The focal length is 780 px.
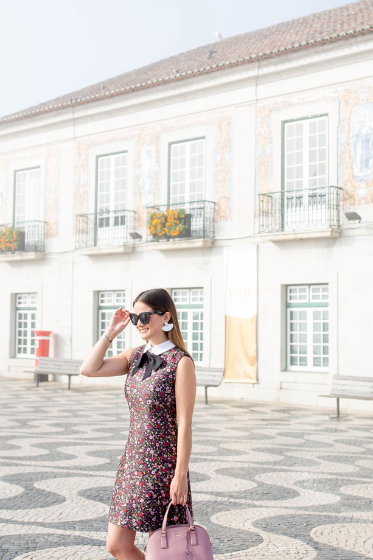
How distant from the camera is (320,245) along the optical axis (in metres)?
17.0

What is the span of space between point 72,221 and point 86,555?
17.5 metres

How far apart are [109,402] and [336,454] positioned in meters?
7.38

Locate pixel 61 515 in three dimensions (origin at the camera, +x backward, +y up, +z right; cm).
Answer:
(-605, -184, -98)

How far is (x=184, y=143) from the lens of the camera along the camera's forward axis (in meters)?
19.9

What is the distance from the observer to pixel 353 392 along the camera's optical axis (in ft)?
44.9

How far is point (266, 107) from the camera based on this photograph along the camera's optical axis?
18.2m

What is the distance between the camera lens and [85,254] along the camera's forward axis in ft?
69.4

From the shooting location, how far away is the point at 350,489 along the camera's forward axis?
751cm

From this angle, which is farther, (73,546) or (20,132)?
(20,132)

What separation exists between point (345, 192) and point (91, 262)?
761 centimetres

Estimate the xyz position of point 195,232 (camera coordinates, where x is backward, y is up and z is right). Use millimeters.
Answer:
(-19067, 1146, 218)

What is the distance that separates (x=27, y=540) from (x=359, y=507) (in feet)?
9.49

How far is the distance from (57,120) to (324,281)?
9.87m

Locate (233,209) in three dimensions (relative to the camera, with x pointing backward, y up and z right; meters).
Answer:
(-18.55, 1.67, 1.12)

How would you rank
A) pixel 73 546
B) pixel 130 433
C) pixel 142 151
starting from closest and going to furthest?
1. pixel 130 433
2. pixel 73 546
3. pixel 142 151

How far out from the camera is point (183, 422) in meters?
3.44

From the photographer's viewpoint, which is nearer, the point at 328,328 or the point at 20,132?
the point at 328,328

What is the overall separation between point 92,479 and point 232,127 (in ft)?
41.6

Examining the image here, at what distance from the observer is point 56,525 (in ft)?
18.8

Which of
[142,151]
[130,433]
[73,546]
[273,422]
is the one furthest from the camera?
[142,151]

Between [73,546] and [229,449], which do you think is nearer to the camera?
[73,546]

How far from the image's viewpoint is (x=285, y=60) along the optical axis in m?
17.8
